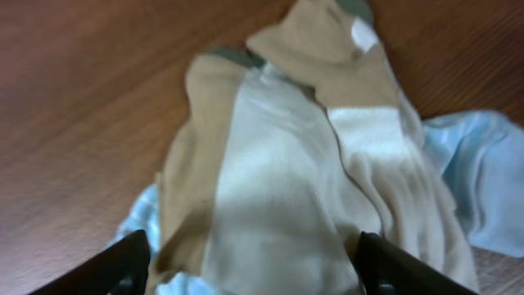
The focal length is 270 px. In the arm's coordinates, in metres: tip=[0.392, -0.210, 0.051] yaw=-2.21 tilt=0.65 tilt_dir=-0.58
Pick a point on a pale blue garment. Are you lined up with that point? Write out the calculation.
Pale blue garment: at (473, 146)
Where the gripper would land if it went straight down: (260, 239)
Error right in the image ~ 0.116 m
Error up in the image ~ 0.047 m
Image right, in the arm's axes = (cos(yaw), sin(yaw)) = (cos(-2.21), sin(-2.21)) = (-0.597, -0.803)
Image up, in the arm's axes = (-sin(yaw), cos(yaw)) = (0.803, -0.597)
Move = error right * image right + error up * image up = 0.116 * (-0.597, -0.803) + 0.047 * (0.803, -0.597) = (-0.032, -0.121) m
New position = tip + move = (0.392, -0.210) + (-0.032, -0.121) = (0.360, -0.331) m
Length of the move = sqrt((-0.032)**2 + (-0.121)**2) = 0.125 m
Lined up (within 0.02 m)? 0.125 >= 0.02, so no
